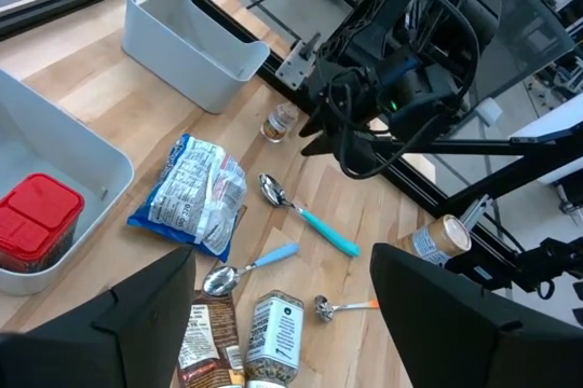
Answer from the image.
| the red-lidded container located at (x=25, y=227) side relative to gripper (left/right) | left |
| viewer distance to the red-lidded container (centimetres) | 25 |
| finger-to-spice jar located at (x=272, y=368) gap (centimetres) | 27 |
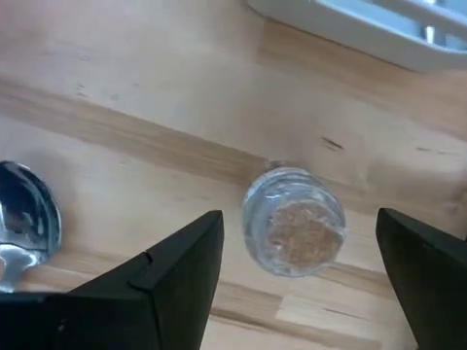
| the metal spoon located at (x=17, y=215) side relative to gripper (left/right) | left |
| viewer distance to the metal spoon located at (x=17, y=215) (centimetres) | 14 |
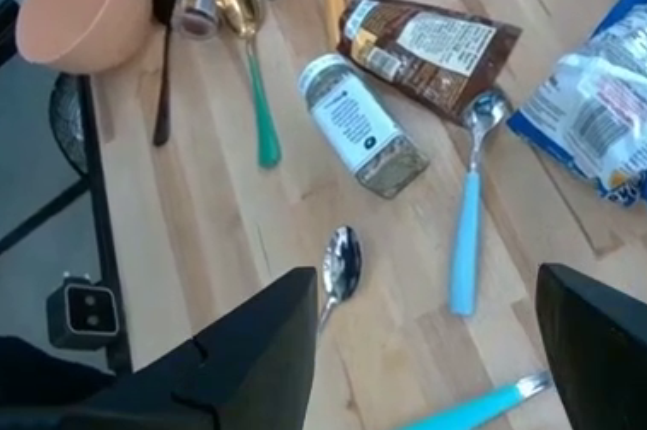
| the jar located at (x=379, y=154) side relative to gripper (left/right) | left |
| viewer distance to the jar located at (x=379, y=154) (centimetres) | 36 |
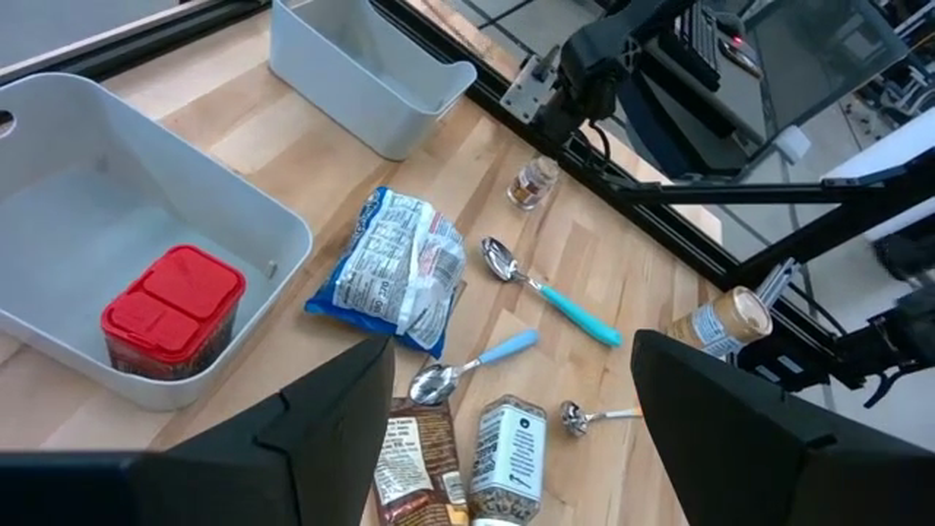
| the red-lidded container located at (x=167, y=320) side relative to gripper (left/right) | left |
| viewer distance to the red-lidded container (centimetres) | 25 |
